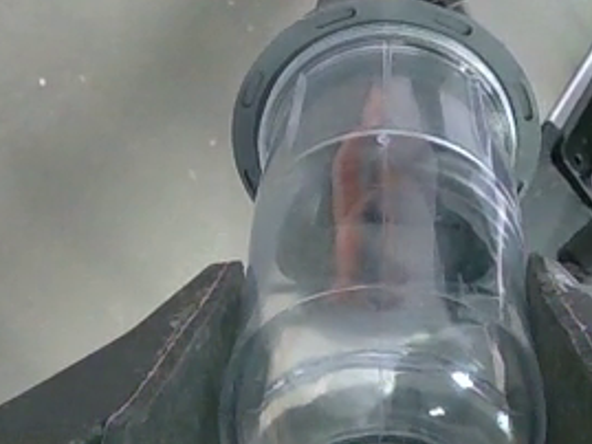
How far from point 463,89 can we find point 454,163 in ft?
0.096

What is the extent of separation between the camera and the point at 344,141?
15.0 cm

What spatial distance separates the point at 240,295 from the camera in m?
0.132

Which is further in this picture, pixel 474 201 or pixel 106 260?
pixel 106 260

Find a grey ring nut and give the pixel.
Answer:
(351,16)

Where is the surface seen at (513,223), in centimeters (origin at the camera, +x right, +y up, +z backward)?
(3.8, 0.0, -14.8)

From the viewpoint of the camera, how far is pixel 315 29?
18.1 cm

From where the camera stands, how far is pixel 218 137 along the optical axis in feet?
1.210

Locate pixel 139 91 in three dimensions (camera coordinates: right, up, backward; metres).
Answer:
(-0.062, 0.053, -0.351)

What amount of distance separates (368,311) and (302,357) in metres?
0.011

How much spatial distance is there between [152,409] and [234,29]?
1.033ft

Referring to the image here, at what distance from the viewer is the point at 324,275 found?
0.407 ft

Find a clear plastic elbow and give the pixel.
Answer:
(379, 390)

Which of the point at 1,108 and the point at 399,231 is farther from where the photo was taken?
the point at 1,108

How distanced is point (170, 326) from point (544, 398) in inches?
1.94

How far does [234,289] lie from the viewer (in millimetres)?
133

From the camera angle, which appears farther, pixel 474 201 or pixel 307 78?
pixel 307 78

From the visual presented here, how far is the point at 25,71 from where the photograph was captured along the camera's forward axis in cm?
32.4

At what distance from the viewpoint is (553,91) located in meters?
0.520
